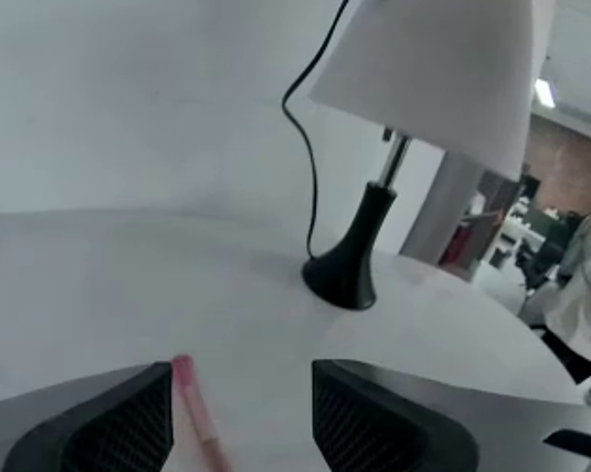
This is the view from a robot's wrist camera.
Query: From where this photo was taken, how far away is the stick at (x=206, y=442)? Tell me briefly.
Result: The stick at (x=206, y=442) sits about 15.4 cm away.
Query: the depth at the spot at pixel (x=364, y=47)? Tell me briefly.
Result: It's about 20.8 cm away.
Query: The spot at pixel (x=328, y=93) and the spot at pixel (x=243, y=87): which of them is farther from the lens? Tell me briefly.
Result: The spot at pixel (x=243, y=87), by depth.
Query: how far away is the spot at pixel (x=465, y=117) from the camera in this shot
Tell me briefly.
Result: The camera is 18.8 cm from the spot at pixel (x=465, y=117).
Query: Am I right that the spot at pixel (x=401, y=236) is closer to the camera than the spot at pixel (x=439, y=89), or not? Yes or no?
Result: no
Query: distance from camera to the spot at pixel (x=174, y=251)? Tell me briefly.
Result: I'd estimate 31.9 cm.
